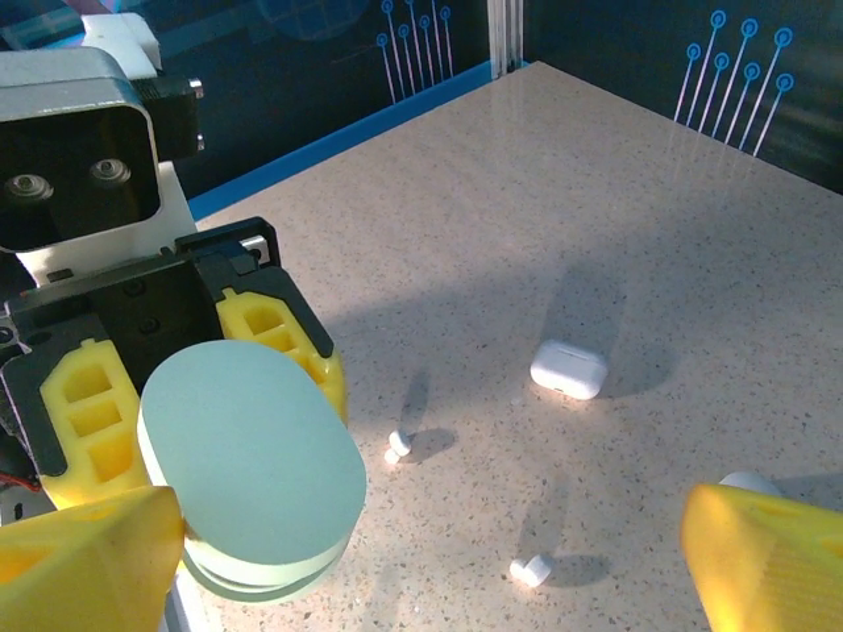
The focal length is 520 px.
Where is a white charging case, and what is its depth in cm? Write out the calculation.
Location: (569, 369)
Opposite edges: (535, 358), (602, 381)
Span in the image = √((602 - 535)² + (381 - 358)²) = 71 px
Physical span ≈ 5.7 cm
Depth = focal length × physical span / span in the image = 520 × 5.7 / 71 = 41.7 cm
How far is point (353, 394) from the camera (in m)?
0.462
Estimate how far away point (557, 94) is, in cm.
73.8
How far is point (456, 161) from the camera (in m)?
0.667
